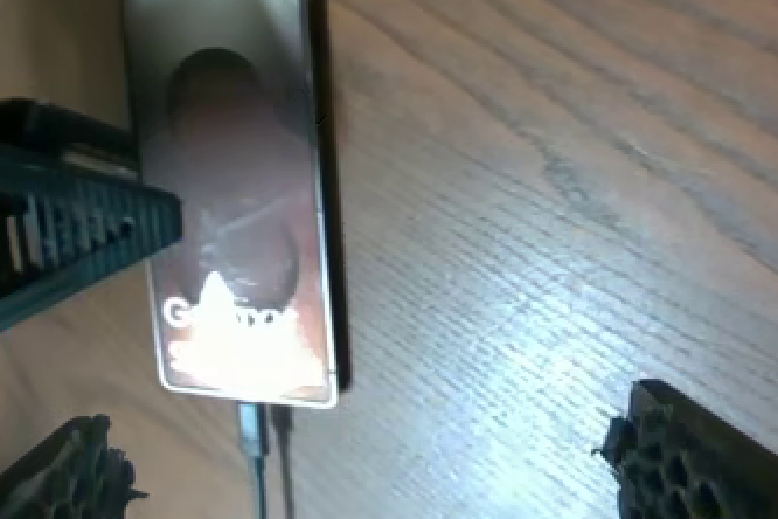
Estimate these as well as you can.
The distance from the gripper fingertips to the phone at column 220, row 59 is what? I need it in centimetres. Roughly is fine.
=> 20
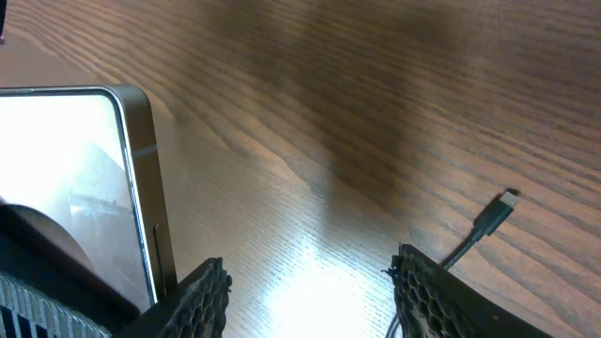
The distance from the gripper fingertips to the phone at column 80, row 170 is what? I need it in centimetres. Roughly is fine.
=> 7
